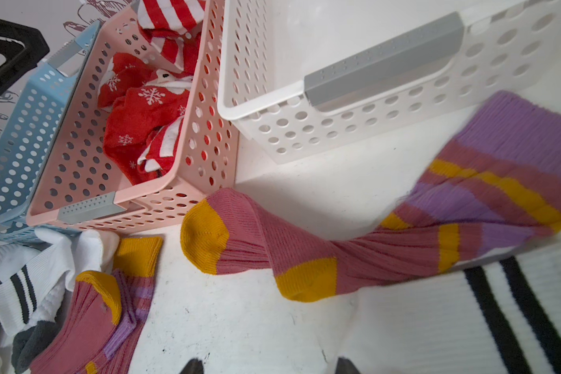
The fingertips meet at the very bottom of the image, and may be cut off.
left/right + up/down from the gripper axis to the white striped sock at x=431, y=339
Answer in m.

0.10 m right, 0.04 m down.

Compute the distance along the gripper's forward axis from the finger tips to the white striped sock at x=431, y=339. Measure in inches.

Around 2 in.

